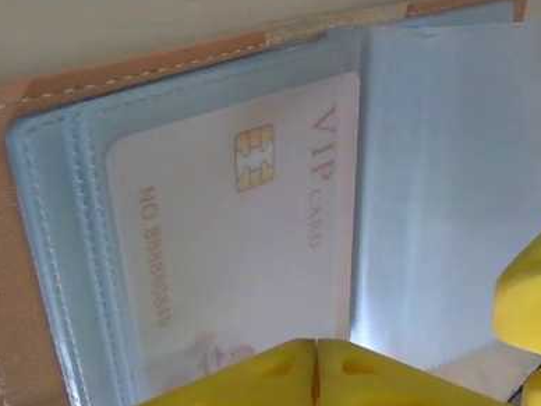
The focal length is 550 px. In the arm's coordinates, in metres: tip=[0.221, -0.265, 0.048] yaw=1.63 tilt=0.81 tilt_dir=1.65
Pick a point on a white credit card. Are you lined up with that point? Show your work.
White credit card: pixel (233, 197)
Going straight down, the gripper lands at: (231, 307)
Gap right in the image ≈ 0.002 m
Gap up in the image ≈ 0.024 m
Image right, in the arm's axes = (cos(yaw), sin(yaw)) = (cos(1.63), sin(1.63)) = (-0.059, 0.998)
Image up, in the arm's axes = (-sin(yaw), cos(yaw)) = (-0.998, -0.059)
Move = gap right × image right + gap up × image up = 0.002 × (-0.059, 0.998) + 0.024 × (-0.998, -0.059) = (-0.024, 0.001) m
Goal = tip + move = (0.221, -0.265) + (-0.024, 0.001) = (0.197, -0.264) m
Length of the move = √((-0.024)² + 0.001²) = 0.024 m
Lined up (within 0.02 m)? 0.024 ≥ 0.02, so no
